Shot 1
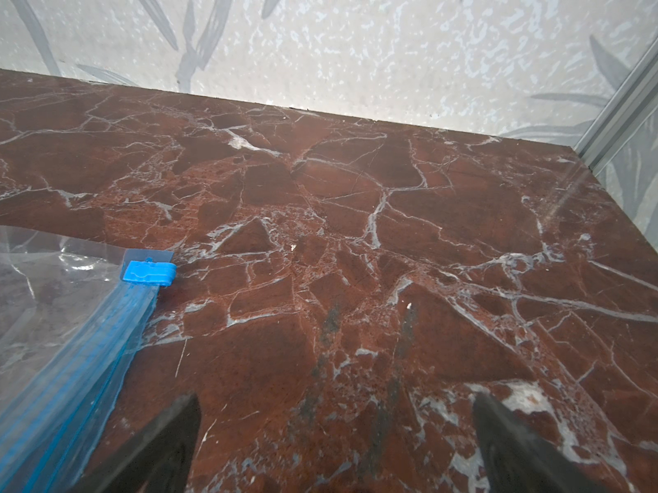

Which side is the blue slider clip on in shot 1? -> left
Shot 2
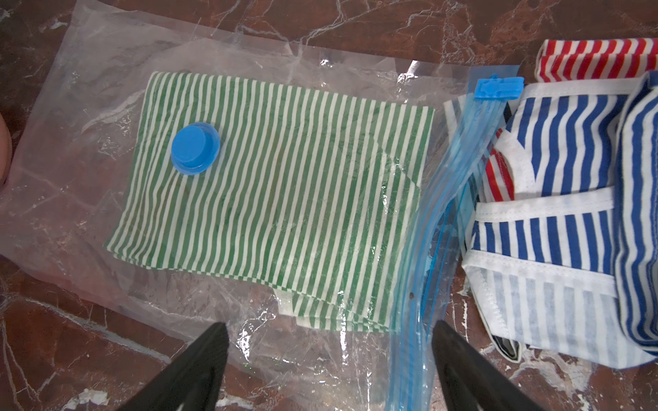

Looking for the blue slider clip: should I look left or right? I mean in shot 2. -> right
